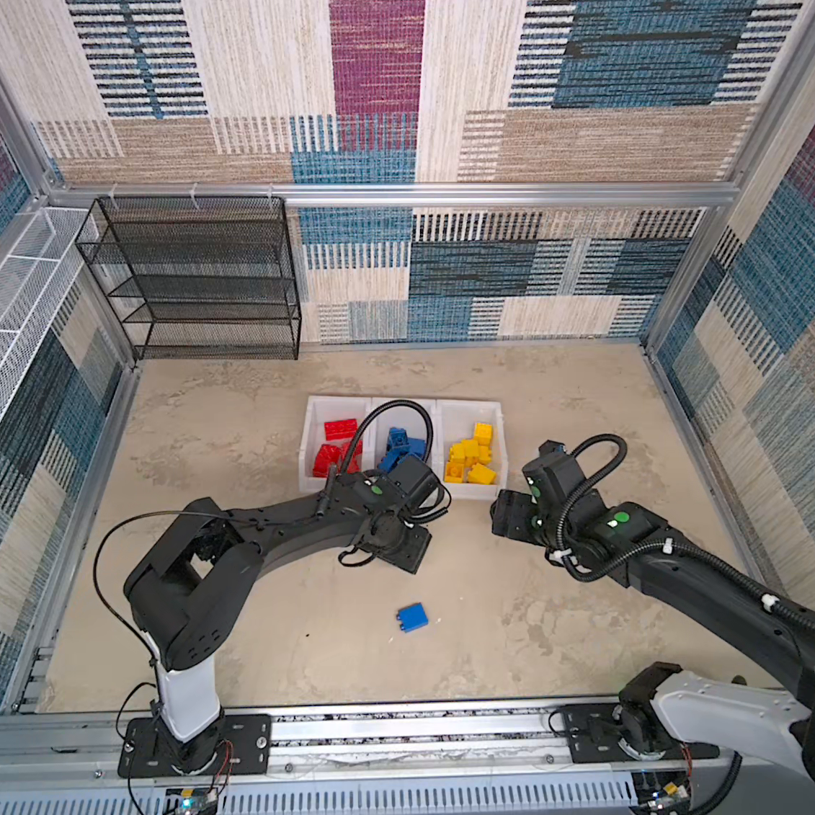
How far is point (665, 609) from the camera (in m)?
0.86
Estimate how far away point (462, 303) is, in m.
1.19
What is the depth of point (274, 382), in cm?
117.1
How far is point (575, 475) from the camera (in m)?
0.65
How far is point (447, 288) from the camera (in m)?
1.16
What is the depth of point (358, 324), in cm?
122.8
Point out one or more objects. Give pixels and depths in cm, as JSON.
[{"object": "black wire shelf rack", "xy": [187, 277], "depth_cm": 111.8}, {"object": "blue brick", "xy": [411, 617], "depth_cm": 85.2}]
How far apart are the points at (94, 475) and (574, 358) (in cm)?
103.8
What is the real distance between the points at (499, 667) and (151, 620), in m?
0.55
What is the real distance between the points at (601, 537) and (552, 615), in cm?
33.2
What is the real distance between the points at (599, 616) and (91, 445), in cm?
99.2
